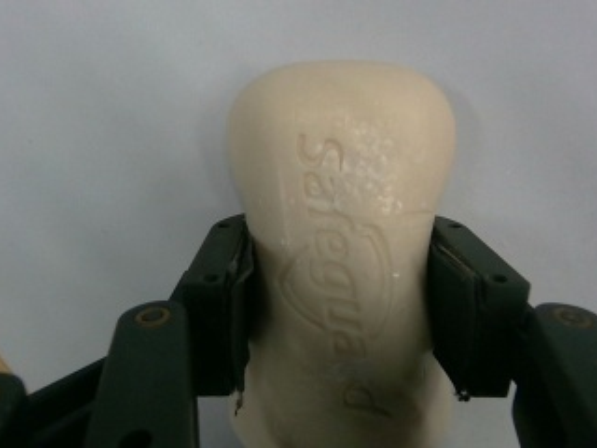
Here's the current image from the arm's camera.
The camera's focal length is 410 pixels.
**Question:** Compare the depth of the cream soap bar at x=344, y=243 and the spot at pixel x=114, y=419. Which is farther?
**Answer:** Of the pair the cream soap bar at x=344, y=243 and the spot at pixel x=114, y=419, the one farther out is the cream soap bar at x=344, y=243.

**Question:** Of the spot at pixel x=260, y=47 and the spot at pixel x=454, y=303, which is a longer way from the camera?
**Answer:** Comparing the spot at pixel x=454, y=303 and the spot at pixel x=260, y=47, the more distant object is the spot at pixel x=260, y=47.

**Question:** Depth-wise, the spot at pixel x=306, y=325 or the spot at pixel x=416, y=45: which comes first?
**Answer:** Depth-wise, of the spot at pixel x=306, y=325 and the spot at pixel x=416, y=45, the nearer is the spot at pixel x=306, y=325.

**Question:** How far does the camera sit from the spot at pixel x=538, y=400, in centimeters?
**Answer:** The estimated depth of the spot at pixel x=538, y=400 from the camera is 6.0 cm.

**Question:** Let me know the depth of the spot at pixel x=407, y=389. Measure in centimeters.
**Answer:** The estimated depth of the spot at pixel x=407, y=389 from the camera is 7.5 cm.

**Question:** How much distance lies between the spot at pixel x=538, y=400 and the cream soap bar at x=344, y=243, point to point, in centimeters?
**Answer:** The cream soap bar at x=344, y=243 lies at a distance from the spot at pixel x=538, y=400 of about 3.8 cm.

